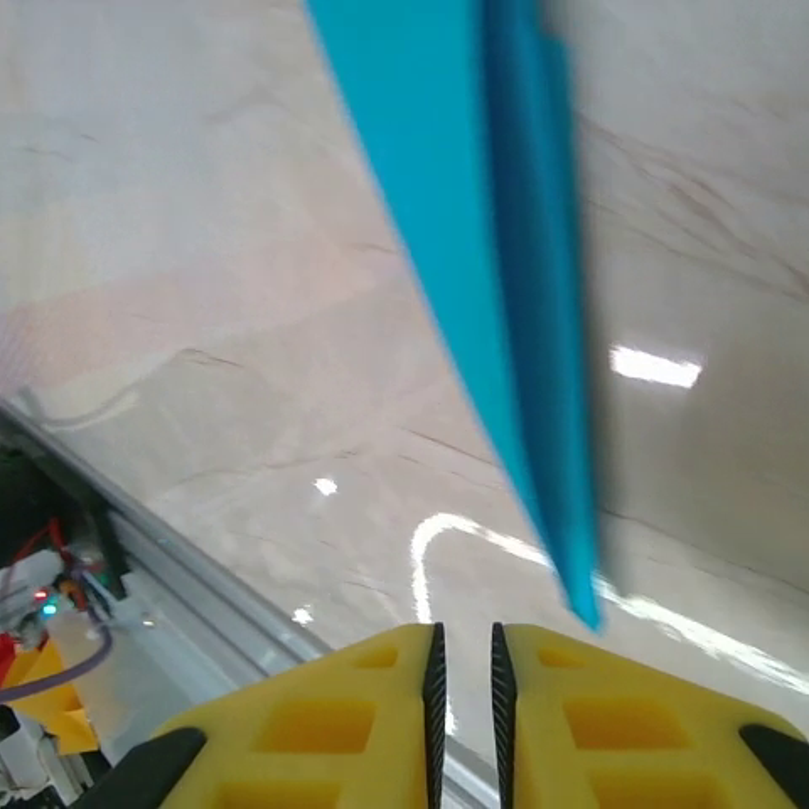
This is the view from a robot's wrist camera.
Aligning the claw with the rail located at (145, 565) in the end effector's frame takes 16.3 cm to the left and 15.0 cm down.
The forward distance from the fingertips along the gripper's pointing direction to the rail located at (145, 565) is 19.9 cm.
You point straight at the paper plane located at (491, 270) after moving 0.4 cm to the right and 4.5 cm up.
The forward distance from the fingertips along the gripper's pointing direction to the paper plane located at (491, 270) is 3.7 cm.
